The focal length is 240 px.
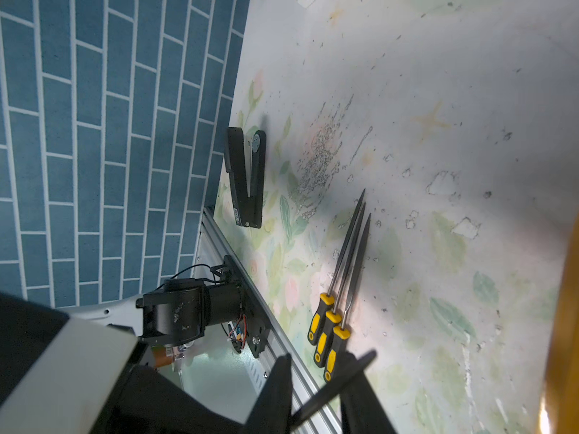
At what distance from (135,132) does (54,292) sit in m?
0.386

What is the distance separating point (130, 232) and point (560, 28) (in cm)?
73.7

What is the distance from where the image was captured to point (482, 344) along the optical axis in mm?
151

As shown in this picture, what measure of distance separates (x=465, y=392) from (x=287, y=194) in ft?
0.892

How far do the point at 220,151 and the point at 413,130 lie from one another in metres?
0.528

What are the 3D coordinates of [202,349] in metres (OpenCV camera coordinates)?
(-0.222, 0.323, 0.646)

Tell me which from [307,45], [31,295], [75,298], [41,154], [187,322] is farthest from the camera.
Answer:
[75,298]

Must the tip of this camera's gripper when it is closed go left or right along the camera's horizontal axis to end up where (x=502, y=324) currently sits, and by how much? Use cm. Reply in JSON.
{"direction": "right", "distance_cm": 12.8}

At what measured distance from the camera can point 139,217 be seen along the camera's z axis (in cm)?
61.6

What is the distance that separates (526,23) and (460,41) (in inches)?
1.51

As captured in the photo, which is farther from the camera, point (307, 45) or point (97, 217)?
point (97, 217)

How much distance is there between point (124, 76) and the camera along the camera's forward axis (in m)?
0.506

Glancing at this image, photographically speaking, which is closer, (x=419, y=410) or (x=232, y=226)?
(x=419, y=410)

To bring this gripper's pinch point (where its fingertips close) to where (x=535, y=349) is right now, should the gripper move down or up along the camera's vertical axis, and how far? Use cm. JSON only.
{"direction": "down", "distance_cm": 1.9}

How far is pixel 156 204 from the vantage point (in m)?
0.623

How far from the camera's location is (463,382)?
0.521 ft

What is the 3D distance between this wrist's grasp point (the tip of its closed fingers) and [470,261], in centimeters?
13.8

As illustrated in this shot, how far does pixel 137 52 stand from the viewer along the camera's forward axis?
1.649 feet

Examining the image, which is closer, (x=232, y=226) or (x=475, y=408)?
(x=475, y=408)

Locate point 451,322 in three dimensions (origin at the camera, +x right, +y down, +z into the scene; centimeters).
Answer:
(11.9, 7.2, 16.8)

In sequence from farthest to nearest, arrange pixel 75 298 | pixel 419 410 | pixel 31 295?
pixel 75 298 > pixel 31 295 > pixel 419 410

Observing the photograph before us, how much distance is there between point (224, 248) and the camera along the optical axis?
0.547 m

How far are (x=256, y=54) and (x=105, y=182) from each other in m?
0.404

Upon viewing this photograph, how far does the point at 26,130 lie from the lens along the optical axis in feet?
1.563

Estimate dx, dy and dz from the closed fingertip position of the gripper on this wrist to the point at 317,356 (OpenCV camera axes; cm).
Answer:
(2.4, 9.2, 17.3)

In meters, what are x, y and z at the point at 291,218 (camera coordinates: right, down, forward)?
(0.004, 0.003, 0.343)

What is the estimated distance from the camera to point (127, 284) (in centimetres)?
66.8
